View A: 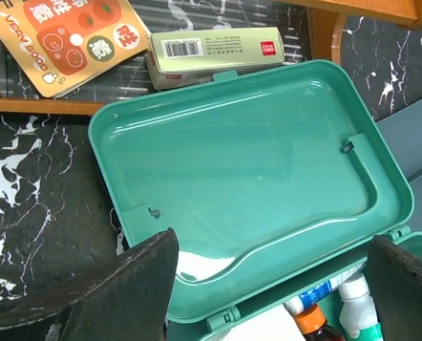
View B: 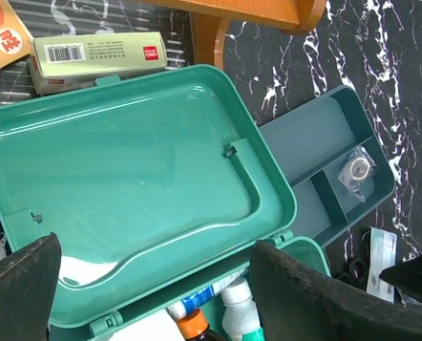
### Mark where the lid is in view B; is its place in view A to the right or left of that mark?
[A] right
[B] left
[A]

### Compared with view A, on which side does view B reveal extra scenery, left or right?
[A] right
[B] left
[A]

